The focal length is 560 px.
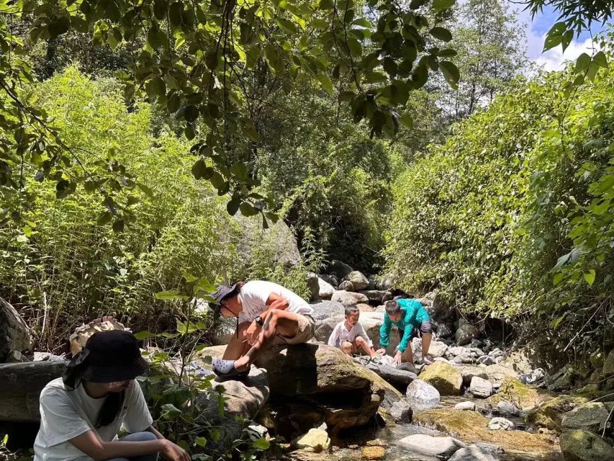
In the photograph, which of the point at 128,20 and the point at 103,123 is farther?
the point at 103,123

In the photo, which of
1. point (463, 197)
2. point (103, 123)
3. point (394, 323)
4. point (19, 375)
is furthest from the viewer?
point (463, 197)

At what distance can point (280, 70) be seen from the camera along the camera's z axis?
2.50 metres

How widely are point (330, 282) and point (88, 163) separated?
1083 cm

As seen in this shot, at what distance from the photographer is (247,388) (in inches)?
207

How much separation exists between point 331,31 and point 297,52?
0.43m

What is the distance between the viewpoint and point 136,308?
6.50 metres

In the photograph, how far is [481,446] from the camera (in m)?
5.91

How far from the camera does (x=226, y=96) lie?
7.61ft

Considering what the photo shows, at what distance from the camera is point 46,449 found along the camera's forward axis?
9.62 ft

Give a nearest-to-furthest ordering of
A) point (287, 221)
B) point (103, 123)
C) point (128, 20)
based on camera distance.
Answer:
point (128, 20)
point (103, 123)
point (287, 221)

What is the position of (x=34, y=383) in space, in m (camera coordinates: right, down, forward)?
(-1.93, 1.09, 4.01)

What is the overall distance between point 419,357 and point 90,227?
19.9ft

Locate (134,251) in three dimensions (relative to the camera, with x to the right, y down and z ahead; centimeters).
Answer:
(-211, 25, 691)

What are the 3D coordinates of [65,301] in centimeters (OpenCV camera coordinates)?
(-254, 75, 595)

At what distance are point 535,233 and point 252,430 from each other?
420 centimetres

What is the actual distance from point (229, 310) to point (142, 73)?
149 inches

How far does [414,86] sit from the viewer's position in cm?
176

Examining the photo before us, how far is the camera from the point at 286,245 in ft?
38.7

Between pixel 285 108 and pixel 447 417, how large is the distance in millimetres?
11286

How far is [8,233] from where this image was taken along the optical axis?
5.67 metres

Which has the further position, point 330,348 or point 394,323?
point 394,323

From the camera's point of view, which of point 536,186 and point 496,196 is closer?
point 536,186
